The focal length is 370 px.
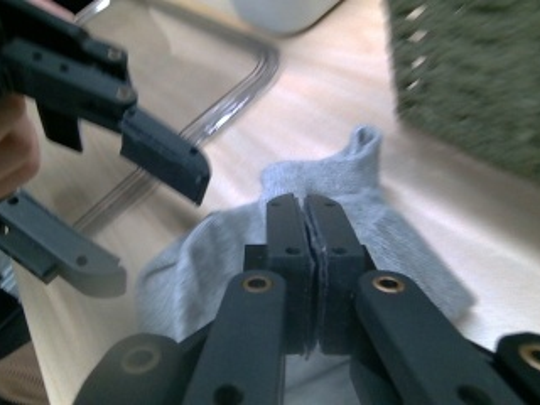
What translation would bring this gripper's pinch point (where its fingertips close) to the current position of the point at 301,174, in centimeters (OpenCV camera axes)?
(0.5, -1.8, 4.5)

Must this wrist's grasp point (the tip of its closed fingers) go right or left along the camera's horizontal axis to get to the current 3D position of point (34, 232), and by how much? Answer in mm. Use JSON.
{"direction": "left", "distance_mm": 75}

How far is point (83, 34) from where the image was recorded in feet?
0.481

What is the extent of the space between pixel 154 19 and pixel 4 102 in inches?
8.82

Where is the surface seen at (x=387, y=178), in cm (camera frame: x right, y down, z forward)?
(5.1, -1.1, 16.0)

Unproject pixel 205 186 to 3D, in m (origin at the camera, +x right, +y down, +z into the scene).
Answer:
(-0.025, -0.006, 0.139)

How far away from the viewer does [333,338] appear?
0.079 m

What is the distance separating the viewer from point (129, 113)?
140 millimetres

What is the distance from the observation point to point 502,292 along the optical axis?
0.121 meters

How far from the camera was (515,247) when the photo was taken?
0.127 meters

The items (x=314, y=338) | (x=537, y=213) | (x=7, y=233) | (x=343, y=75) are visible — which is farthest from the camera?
(x=343, y=75)

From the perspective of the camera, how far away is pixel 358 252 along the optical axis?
3.10 inches

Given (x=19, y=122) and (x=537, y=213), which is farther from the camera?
(x=19, y=122)

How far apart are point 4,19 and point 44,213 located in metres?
0.091

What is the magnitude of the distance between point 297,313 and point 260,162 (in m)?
0.122

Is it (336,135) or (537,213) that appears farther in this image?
(336,135)

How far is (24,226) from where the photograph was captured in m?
0.104

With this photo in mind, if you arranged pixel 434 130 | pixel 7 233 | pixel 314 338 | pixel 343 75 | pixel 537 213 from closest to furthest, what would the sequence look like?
pixel 314 338 → pixel 7 233 → pixel 537 213 → pixel 434 130 → pixel 343 75

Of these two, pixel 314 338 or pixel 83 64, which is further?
pixel 83 64

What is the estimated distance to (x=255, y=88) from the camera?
0.222 metres

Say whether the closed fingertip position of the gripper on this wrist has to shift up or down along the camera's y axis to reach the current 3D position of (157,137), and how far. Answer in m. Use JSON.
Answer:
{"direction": "up", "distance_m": 0.030}

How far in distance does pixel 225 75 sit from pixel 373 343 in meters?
0.216

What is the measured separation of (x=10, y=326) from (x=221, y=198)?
0.383 m

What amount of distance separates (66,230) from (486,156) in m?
0.151

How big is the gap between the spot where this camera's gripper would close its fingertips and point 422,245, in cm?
4.3

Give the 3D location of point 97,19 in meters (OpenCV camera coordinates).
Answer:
(-0.186, -0.197, 0.390)

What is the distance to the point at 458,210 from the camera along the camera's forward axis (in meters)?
0.141
